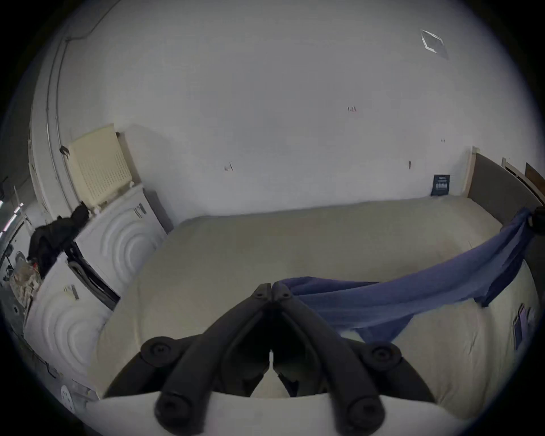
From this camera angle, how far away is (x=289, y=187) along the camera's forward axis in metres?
0.817

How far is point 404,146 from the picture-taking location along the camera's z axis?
584 mm

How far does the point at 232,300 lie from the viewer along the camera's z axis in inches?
17.28

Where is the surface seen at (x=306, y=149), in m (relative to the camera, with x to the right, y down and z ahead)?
(0.158, -0.323, 0.696)

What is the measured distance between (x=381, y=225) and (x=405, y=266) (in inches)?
9.04

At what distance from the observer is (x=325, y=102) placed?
22.03 inches

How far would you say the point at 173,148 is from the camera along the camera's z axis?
29.96 inches

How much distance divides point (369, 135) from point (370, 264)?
1.904 feet

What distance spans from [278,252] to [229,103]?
2.293 ft

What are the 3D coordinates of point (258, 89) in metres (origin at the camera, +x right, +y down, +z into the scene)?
(-0.065, -0.572, 0.561)

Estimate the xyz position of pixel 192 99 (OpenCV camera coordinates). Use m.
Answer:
(-0.407, -0.600, 0.598)

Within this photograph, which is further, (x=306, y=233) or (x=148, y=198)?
(x=148, y=198)

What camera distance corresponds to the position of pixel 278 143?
69.9 centimetres

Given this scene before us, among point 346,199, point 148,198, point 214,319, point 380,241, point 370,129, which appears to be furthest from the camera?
point 148,198

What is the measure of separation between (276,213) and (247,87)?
639mm

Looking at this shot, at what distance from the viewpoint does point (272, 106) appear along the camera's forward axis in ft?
1.972

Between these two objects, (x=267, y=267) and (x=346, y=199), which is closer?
(x=267, y=267)

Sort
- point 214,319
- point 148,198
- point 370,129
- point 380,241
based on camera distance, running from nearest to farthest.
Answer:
point 214,319
point 380,241
point 370,129
point 148,198

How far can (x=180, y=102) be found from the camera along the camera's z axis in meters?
0.607

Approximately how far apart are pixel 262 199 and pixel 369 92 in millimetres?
778

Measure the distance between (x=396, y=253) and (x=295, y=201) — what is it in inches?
21.82

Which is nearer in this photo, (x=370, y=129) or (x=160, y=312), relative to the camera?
(x=160, y=312)

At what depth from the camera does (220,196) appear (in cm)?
90.2
